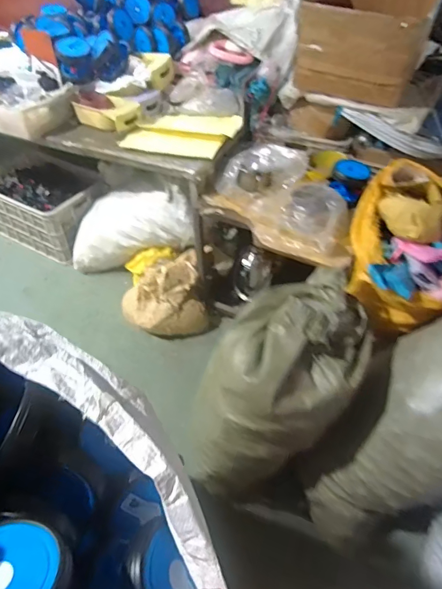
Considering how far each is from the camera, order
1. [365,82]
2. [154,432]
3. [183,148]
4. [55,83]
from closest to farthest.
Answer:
[154,432], [365,82], [183,148], [55,83]

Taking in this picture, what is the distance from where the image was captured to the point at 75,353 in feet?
1.974

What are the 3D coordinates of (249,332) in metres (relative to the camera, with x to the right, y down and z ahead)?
(0.070, 0.093, 1.016)

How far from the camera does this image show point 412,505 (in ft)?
3.629

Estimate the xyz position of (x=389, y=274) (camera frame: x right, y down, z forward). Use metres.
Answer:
(0.436, -0.051, 1.087)

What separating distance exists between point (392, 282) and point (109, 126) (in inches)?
47.14

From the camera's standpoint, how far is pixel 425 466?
1.026 metres

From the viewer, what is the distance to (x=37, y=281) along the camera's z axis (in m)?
2.148

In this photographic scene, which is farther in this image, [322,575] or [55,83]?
[55,83]

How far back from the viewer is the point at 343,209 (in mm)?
1330

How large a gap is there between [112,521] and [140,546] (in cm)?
10.6

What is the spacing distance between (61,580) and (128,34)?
6.711ft

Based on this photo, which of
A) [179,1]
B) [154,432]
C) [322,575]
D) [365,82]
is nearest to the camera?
[154,432]

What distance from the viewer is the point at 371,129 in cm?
148.3

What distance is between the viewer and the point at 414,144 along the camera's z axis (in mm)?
1432

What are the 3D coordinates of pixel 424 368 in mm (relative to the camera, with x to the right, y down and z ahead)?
(494, 179, 1014)

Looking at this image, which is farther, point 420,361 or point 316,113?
point 316,113

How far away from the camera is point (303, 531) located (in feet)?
4.095

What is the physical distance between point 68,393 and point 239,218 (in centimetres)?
100.4

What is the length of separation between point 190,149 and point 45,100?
2.047 ft

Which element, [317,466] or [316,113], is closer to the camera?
[317,466]

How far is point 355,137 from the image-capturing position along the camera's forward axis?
159.9 cm

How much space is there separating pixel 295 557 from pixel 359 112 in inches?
57.34
